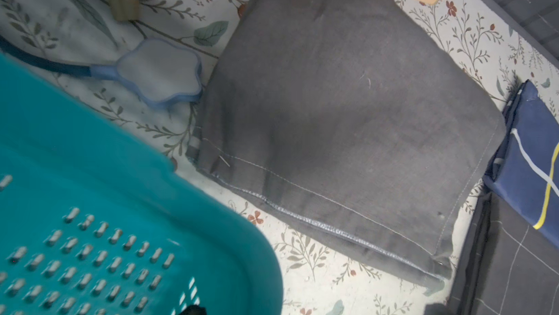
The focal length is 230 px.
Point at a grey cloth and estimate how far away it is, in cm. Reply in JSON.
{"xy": [352, 132], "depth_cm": 17.7}
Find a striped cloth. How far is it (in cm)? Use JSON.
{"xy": [538, 174], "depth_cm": 30.7}
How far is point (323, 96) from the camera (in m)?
0.17
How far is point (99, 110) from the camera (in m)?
0.15
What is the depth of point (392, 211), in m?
0.20
